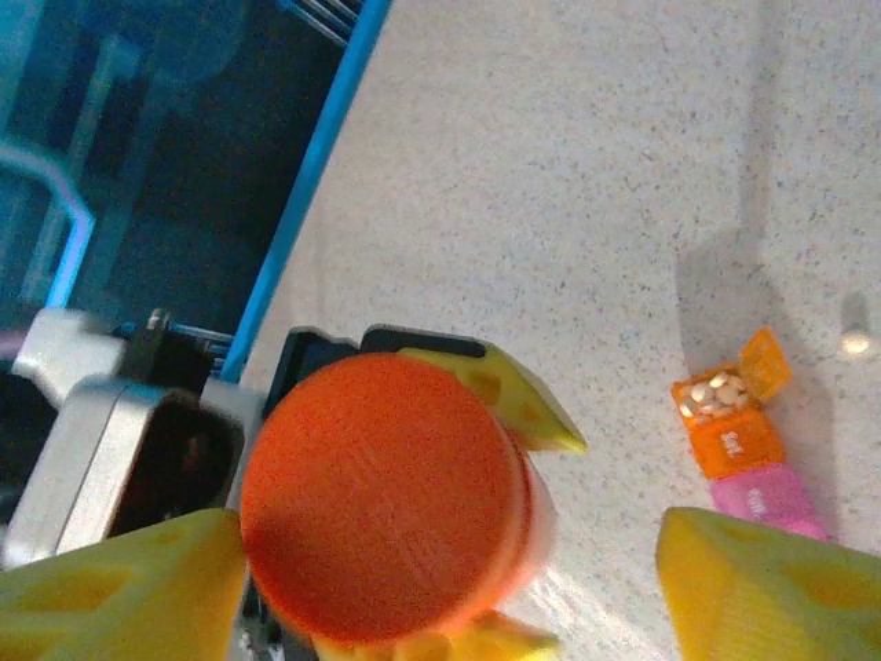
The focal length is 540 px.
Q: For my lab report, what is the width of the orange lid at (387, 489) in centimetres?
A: 4.8 cm
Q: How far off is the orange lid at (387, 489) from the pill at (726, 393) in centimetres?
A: 26.7 cm
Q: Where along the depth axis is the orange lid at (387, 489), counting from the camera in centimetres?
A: 8.6 cm
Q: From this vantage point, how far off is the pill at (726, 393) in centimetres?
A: 29.6 cm
